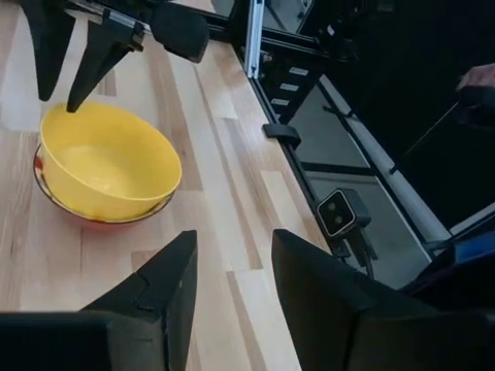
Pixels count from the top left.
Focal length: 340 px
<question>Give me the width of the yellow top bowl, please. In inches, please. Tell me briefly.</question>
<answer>roughly 4.5 inches</answer>
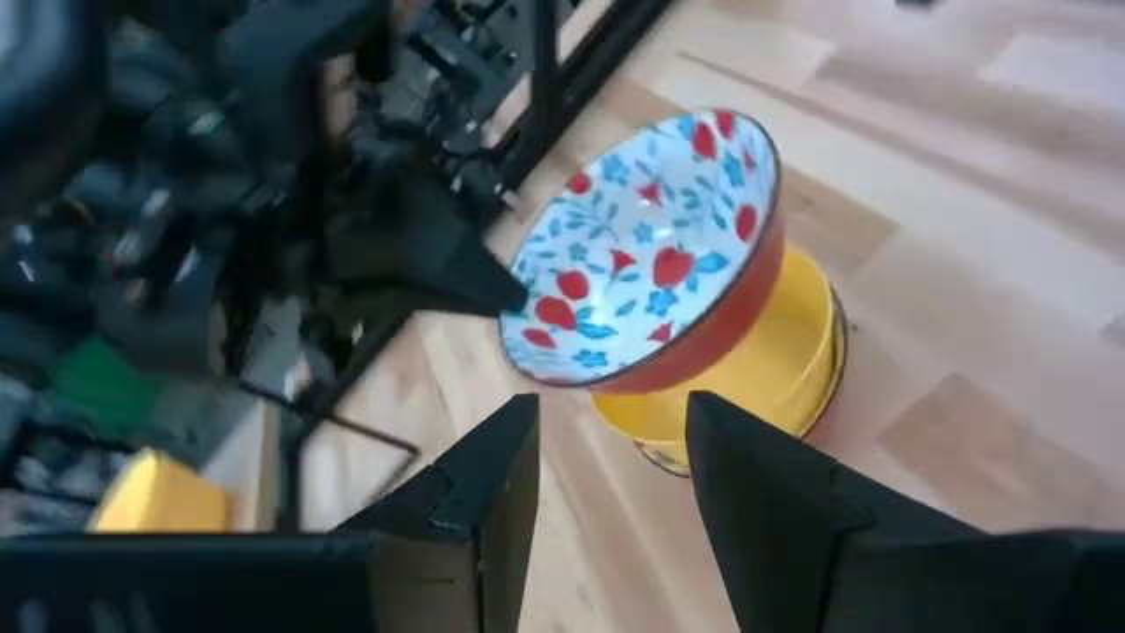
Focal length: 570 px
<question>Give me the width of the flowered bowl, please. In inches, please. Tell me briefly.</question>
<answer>roughly 4.4 inches</answer>
